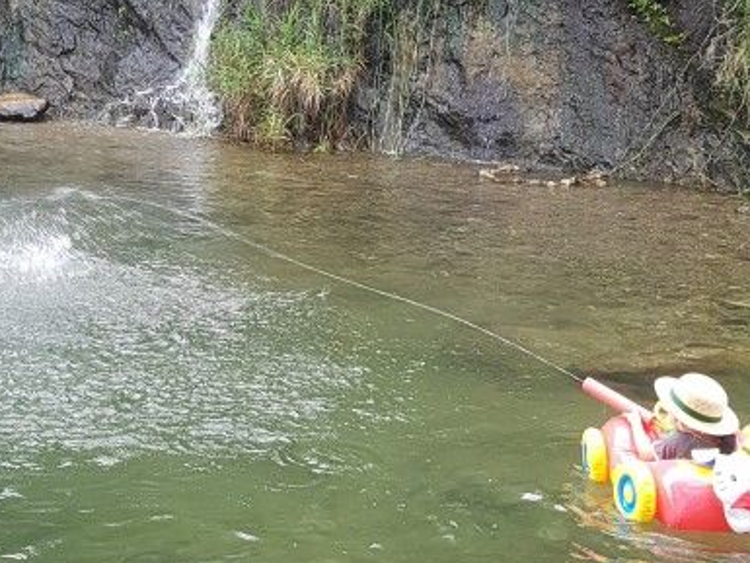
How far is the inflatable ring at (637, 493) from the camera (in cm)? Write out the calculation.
Endpoints: (634, 461), (634, 524)
True span ≈ 24.0 cm
Span in pixels = 524 - 461 = 63 px
Focal length ≈ 1410 px
Distance from the camera = focal length · true span / span in pixels = 1410 · 24.0 / 63 = 537.1 cm
